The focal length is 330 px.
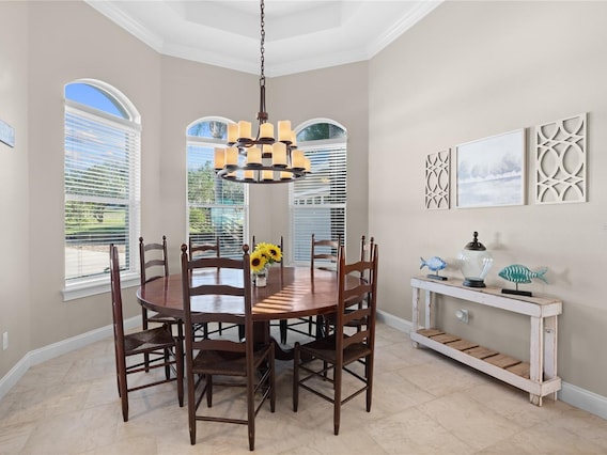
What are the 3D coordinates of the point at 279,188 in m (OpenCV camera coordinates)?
(-0.37, -0.59, 5.03)

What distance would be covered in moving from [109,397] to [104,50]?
346cm

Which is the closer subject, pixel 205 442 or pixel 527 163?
pixel 205 442

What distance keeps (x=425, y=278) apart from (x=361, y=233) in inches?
54.3

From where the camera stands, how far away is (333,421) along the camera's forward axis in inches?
82.9

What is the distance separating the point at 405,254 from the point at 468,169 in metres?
1.23

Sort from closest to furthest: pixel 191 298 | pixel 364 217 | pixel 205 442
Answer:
1. pixel 205 442
2. pixel 191 298
3. pixel 364 217

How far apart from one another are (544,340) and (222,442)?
233cm

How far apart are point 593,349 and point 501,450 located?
1003 mm

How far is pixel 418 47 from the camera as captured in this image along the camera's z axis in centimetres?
377

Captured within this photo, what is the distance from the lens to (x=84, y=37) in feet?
11.1

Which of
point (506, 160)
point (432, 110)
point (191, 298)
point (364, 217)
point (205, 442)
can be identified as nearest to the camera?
point (205, 442)

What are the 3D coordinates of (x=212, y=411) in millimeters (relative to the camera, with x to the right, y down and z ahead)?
(-629, 1265, 2289)

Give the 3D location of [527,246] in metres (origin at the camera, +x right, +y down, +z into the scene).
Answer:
(1.76, 0.15, 2.65)

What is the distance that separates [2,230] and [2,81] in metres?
1.13

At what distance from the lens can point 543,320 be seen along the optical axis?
2.44 metres

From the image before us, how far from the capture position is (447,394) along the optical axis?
2.54m

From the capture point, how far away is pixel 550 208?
2.50 meters

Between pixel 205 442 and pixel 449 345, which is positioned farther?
pixel 449 345

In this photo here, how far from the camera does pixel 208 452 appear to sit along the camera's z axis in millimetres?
1874

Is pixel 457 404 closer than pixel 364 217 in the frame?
Yes

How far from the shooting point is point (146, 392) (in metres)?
2.55

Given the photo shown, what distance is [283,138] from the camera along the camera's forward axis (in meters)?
2.76
